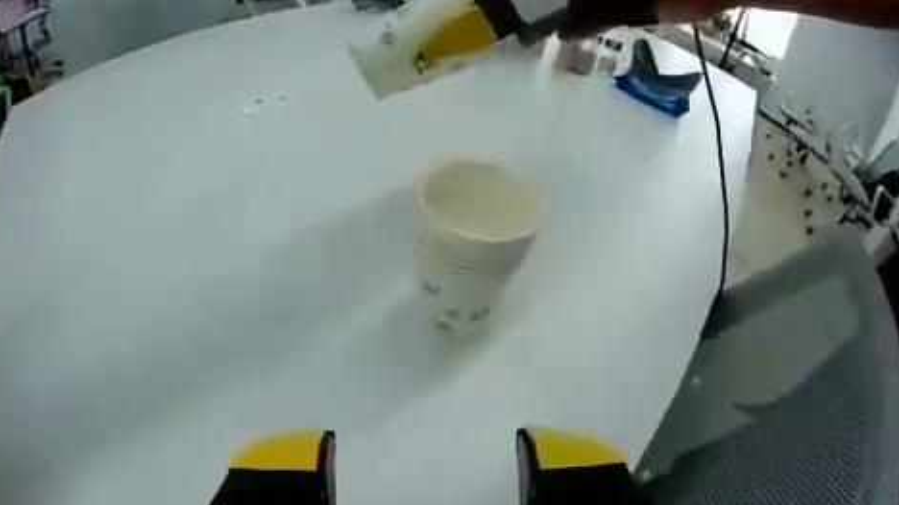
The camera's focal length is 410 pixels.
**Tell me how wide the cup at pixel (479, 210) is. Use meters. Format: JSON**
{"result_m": 0.063}

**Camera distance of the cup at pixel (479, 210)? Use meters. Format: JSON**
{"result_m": 0.250}

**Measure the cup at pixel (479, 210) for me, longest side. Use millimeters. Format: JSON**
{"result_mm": 117}

